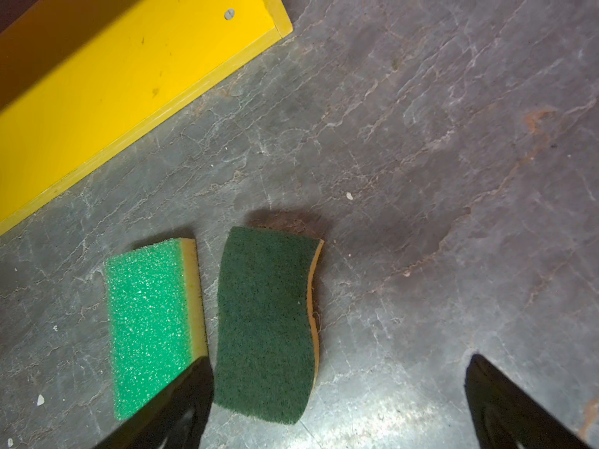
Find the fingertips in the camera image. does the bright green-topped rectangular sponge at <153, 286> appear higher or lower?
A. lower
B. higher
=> B. higher
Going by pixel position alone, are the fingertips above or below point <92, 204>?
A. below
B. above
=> A. below
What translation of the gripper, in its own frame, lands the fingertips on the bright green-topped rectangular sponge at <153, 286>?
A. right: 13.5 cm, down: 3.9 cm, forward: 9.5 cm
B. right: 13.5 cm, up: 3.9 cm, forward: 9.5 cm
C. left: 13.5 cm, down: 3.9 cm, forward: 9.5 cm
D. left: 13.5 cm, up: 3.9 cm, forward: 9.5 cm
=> C. left: 13.5 cm, down: 3.9 cm, forward: 9.5 cm
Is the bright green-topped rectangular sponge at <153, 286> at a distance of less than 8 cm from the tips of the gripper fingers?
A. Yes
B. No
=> B. No
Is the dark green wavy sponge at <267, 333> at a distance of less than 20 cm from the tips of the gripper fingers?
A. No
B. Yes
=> B. Yes
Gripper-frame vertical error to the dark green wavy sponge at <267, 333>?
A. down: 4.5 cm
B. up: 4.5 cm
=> A. down: 4.5 cm
